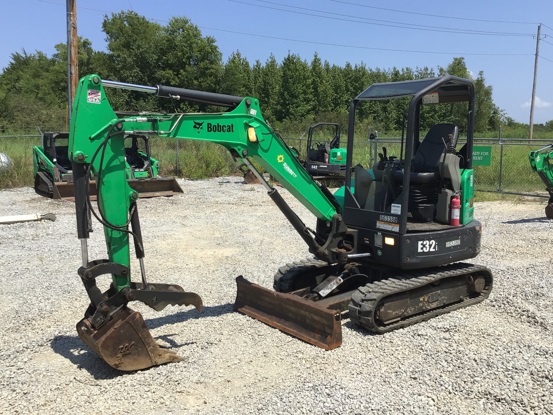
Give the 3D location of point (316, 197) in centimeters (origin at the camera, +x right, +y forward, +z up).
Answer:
(47, 550, 11)

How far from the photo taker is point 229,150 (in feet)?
16.3

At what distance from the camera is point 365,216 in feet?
18.3

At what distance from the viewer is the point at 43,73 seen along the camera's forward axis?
49719 millimetres

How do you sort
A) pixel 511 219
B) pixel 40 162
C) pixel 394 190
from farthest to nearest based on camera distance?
pixel 40 162 > pixel 511 219 > pixel 394 190

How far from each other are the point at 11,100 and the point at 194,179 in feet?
70.7

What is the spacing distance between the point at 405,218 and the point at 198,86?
113 feet

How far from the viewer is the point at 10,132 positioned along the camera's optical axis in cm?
2553

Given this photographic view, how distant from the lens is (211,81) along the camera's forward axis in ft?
122

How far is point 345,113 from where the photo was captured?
39.6 meters

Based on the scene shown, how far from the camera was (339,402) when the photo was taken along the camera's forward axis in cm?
382

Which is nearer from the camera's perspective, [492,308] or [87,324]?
[87,324]

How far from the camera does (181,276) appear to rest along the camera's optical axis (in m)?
7.36

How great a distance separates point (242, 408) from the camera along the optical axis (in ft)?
12.3

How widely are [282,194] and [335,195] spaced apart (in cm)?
997

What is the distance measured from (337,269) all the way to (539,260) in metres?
4.42

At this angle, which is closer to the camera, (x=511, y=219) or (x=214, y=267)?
(x=214, y=267)

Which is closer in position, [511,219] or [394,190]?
[394,190]

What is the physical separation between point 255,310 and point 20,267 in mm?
4451

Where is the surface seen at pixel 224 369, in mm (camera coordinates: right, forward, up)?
(-489, 4395, -1519)

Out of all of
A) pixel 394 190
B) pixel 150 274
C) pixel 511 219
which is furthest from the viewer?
pixel 511 219

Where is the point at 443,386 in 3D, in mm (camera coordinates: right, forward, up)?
(1460, 4105, -1560)

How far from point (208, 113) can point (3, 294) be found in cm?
416
